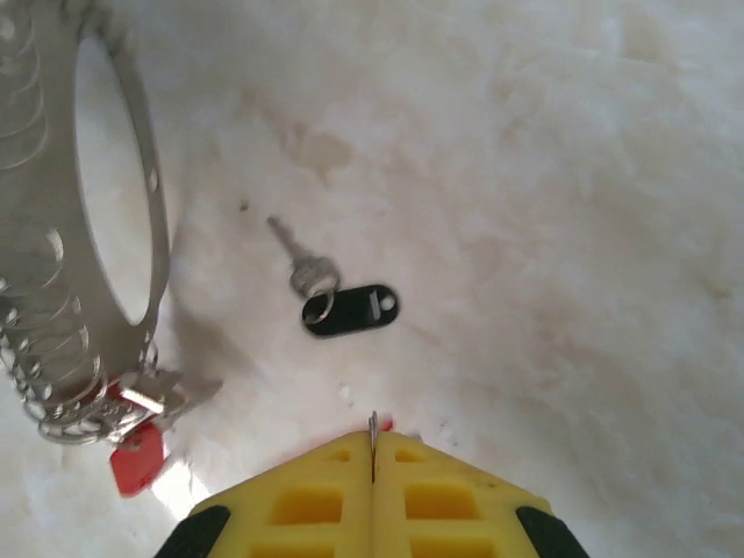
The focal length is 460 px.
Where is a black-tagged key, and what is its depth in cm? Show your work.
Pixel: (370, 307)
Opposite edges: (302, 320), (399, 301)
Apparent size = √((399 − 302)² + (320 − 301)²) = 99 px
Actual size ≈ 4.9 cm
Depth = focal length × actual size / apparent size = 460 × 4.9 / 99 = 22.8 cm
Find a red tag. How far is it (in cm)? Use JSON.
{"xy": [137, 464], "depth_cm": 18.9}
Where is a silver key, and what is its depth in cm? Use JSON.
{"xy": [316, 276], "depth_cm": 23.4}
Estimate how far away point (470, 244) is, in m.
0.237
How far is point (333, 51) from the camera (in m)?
0.265
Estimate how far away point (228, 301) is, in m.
0.233
